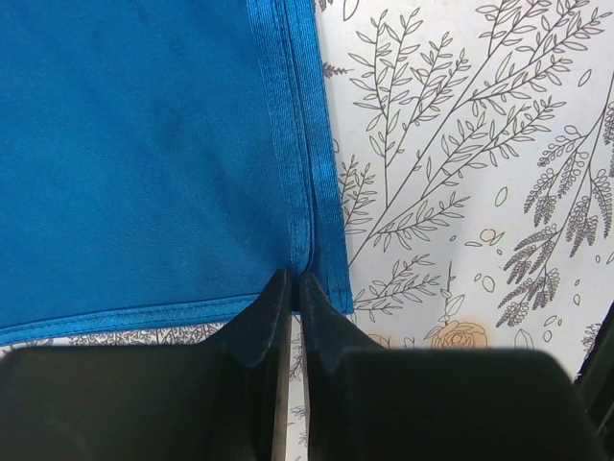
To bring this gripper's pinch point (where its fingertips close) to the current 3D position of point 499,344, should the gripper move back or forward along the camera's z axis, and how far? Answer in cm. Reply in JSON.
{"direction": "forward", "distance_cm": 2.6}

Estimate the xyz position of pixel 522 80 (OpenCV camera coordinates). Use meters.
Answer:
(0.078, -0.053, 0.129)

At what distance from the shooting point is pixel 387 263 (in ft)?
0.526

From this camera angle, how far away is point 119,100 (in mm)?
133

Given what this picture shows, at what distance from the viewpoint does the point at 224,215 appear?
0.148 m

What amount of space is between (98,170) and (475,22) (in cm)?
14.5

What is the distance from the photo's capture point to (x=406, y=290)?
0.165 meters

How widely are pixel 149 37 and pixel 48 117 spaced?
0.050 meters

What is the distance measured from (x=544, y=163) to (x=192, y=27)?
13.6cm

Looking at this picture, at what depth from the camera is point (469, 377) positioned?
0.031 m

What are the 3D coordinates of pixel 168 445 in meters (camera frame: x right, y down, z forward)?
(-0.011, 0.018, 0.031)

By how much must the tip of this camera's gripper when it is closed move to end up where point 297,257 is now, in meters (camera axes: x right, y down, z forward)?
(0.001, -0.009, 0.000)

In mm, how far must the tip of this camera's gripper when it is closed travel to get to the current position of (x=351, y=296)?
27

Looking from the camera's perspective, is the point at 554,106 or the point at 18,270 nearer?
the point at 554,106

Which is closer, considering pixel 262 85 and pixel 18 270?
pixel 262 85

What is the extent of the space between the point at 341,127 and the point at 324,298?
65 mm

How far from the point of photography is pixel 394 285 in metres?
0.164

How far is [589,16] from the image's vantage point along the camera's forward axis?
0.398ft

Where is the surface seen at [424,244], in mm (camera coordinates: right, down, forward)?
(52, 4, 156)

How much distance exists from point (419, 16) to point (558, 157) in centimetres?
7.4

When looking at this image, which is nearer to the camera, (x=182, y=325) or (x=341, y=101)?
(x=341, y=101)

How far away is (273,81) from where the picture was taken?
0.127 metres

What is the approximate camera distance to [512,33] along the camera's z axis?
12.4 cm

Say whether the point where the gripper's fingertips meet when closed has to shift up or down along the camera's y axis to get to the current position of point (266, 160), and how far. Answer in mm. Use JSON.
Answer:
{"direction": "up", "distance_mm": 45}

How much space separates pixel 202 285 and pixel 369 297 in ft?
0.240
